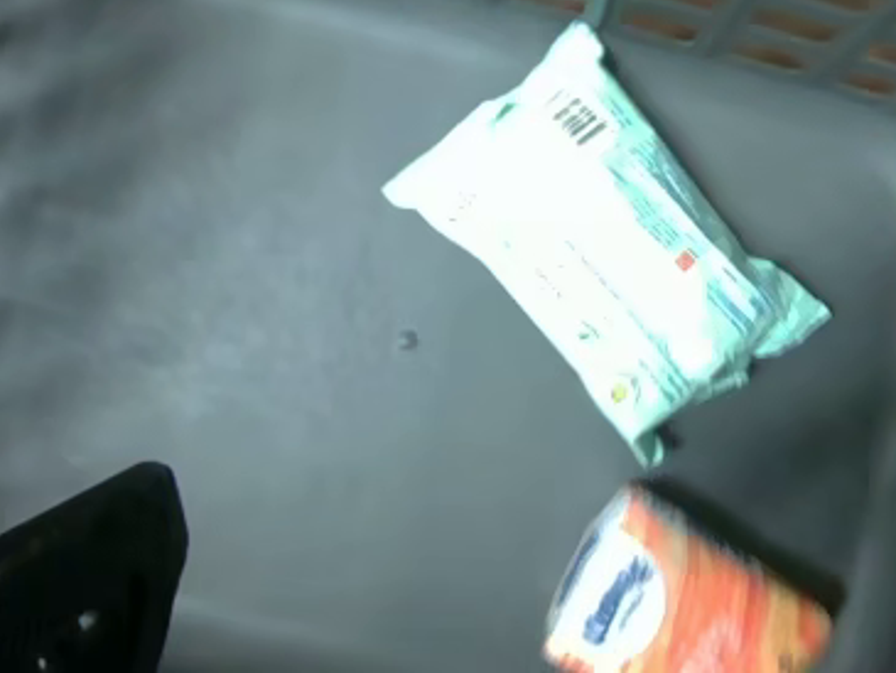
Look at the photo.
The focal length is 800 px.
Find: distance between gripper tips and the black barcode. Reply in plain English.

approx 17.4 centimeters

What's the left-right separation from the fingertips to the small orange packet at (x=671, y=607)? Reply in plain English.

3.4 centimeters right.

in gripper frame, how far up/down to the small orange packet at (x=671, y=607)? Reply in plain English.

Move 13.7 centimeters down.

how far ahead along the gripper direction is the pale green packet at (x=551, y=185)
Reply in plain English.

That'd be 16.0 centimeters.

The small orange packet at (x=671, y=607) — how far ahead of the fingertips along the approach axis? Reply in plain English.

9.6 centimeters in the pointing direction.

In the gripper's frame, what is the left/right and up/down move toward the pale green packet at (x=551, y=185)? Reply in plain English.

It's 0.2 centimeters left and 2.5 centimeters down in the gripper's frame.

